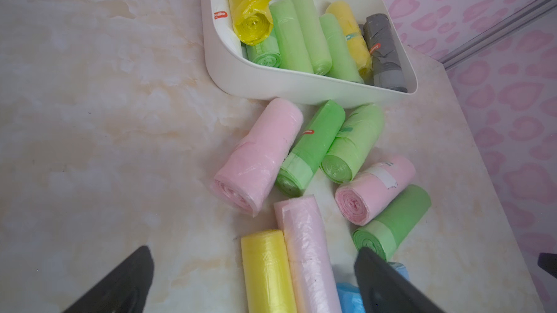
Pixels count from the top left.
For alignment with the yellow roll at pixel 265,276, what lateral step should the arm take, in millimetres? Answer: 10 millimetres right
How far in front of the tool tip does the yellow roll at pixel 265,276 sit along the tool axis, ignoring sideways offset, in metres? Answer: 0.048 metres
